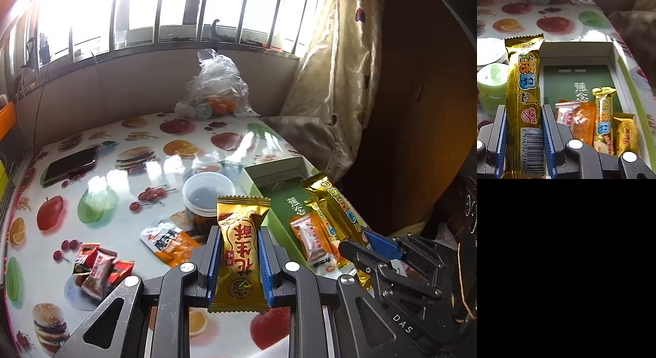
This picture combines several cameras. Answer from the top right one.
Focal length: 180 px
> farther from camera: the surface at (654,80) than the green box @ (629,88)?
Yes.
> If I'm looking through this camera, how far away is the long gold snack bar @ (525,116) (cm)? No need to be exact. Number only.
11
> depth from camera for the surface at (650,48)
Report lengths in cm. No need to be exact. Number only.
57
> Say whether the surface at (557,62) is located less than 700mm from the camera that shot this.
Yes.
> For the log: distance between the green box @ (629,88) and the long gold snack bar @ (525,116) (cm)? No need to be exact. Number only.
20
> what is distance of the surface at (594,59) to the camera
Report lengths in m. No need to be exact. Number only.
0.34
